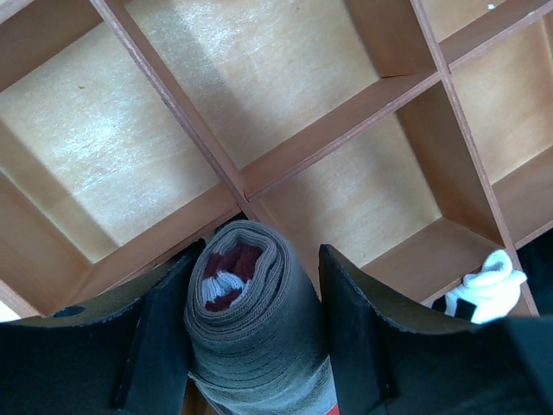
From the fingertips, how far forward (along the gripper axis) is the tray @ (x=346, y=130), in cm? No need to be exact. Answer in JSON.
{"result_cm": 3}
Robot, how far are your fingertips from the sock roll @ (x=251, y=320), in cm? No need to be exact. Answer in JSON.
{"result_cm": 5}
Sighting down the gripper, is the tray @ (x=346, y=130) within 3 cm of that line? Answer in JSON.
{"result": false}
